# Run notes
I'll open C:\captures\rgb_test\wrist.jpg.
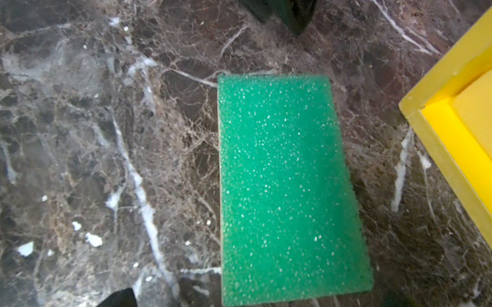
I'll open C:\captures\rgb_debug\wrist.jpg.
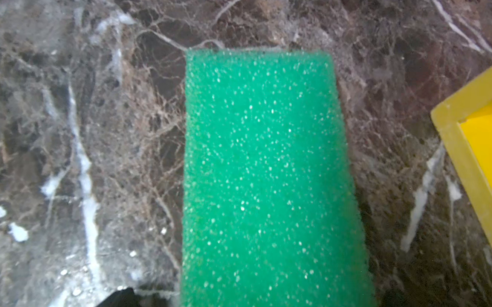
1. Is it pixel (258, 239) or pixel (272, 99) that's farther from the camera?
pixel (272, 99)
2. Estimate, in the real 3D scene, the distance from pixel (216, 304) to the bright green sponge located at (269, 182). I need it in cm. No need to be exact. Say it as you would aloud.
five centimetres
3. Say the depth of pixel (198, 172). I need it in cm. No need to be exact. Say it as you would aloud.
twelve centimetres
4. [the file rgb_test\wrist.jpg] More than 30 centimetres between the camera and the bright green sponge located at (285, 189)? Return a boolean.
false
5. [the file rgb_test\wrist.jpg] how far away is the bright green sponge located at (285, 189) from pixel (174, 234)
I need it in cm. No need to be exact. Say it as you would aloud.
six centimetres
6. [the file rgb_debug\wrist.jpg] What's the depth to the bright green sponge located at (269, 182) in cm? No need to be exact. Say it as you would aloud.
eleven centimetres
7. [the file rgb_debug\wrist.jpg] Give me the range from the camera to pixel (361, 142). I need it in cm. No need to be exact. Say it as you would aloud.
thirteen centimetres
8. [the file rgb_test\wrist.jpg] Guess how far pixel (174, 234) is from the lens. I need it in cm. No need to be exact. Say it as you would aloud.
thirteen centimetres
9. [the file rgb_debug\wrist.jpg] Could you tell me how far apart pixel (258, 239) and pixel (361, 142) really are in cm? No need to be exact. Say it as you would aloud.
seven centimetres
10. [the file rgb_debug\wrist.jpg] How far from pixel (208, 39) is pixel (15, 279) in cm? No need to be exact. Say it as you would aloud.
thirteen centimetres
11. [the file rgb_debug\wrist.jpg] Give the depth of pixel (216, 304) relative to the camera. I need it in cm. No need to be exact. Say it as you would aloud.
ten centimetres
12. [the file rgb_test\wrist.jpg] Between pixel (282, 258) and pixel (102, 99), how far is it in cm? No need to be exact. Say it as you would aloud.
fourteen centimetres
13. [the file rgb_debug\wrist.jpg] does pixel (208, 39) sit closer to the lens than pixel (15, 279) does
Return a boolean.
false
